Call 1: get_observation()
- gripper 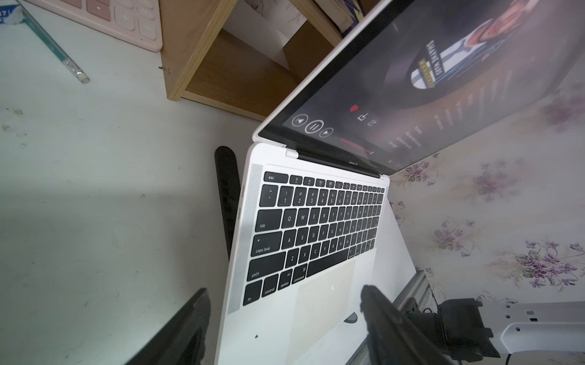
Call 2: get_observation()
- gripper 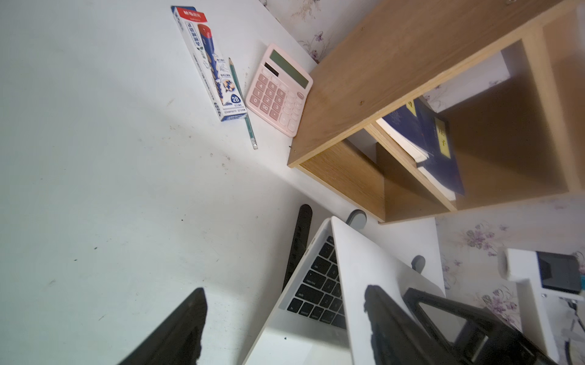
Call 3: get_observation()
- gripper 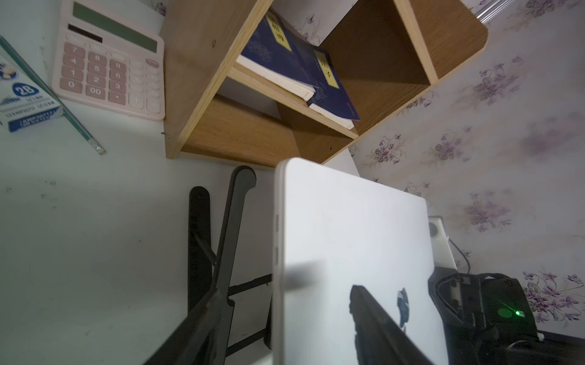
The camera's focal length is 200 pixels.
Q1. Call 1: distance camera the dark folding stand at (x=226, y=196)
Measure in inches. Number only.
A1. 9.8

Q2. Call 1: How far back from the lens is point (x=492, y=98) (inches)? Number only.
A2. 8.1

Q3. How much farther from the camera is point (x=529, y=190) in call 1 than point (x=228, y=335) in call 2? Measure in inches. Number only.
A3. 12.6

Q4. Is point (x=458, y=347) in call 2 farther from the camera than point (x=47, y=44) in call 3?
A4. no

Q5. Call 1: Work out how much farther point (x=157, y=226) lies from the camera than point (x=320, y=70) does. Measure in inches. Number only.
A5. 3.1

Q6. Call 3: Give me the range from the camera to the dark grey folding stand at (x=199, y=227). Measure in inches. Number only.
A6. 11.4

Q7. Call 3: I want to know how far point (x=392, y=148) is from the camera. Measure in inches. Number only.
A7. 32.9

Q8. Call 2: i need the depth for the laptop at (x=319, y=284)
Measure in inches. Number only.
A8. 10.5

